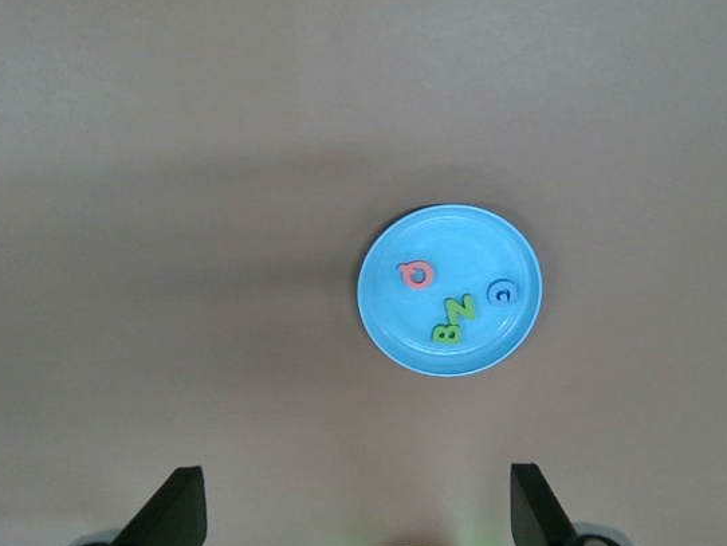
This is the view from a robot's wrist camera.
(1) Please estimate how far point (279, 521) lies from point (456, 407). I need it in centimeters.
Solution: around 29.6 cm
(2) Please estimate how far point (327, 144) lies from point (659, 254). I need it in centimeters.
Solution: around 37.7 cm
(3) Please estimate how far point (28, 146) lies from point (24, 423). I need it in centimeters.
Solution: around 35.1 cm
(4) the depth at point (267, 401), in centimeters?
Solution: around 64.1 cm
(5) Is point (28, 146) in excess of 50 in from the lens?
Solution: no
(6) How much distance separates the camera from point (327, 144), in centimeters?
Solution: around 53.9 cm
